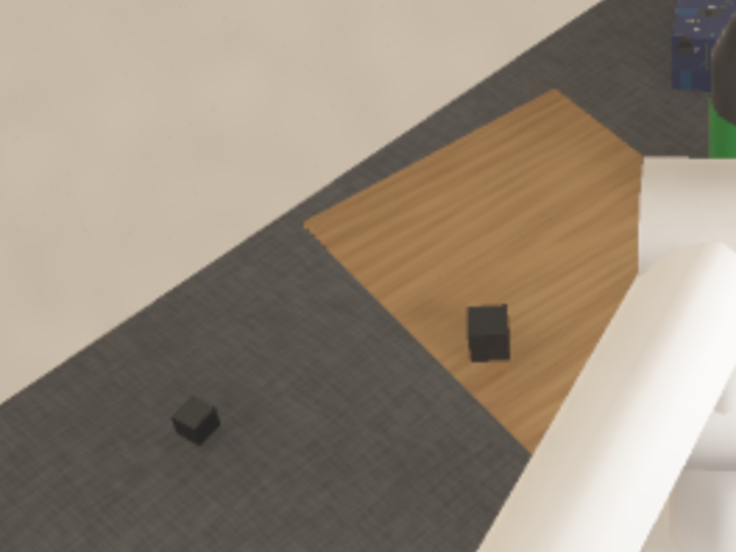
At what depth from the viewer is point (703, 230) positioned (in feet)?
2.54

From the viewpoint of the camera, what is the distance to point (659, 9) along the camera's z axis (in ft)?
4.71

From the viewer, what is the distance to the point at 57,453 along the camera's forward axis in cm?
116.7

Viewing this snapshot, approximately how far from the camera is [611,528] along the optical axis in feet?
2.31

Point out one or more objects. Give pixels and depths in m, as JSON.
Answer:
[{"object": "block", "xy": [489, 333], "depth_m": 1.148}]

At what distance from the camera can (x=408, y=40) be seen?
2.96 metres
